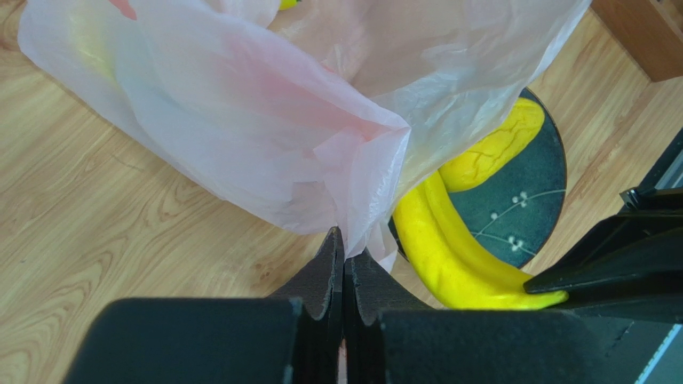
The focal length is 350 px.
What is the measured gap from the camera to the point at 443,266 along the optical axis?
251mm

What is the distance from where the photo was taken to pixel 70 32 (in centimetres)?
25.6

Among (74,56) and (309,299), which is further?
(74,56)

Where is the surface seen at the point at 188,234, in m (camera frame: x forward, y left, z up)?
(0.307, 0.140, -0.035)

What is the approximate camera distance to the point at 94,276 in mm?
292

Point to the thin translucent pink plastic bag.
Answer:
(264, 136)

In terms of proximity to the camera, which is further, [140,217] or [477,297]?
[140,217]

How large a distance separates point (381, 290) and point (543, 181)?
1.127 ft

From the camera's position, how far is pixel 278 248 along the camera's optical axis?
0.325 metres

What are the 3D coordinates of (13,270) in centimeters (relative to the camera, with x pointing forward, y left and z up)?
(27.9, 27.1, -6.1)

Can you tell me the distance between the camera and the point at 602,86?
0.398 m

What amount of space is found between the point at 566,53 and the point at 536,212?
18.5 cm

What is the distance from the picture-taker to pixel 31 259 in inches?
11.09

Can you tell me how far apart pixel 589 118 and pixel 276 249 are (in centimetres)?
38.1

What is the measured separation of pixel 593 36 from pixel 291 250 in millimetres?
415

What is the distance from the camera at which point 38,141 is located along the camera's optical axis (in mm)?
280

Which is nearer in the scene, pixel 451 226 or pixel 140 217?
pixel 451 226

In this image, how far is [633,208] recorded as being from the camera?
23.3 centimetres
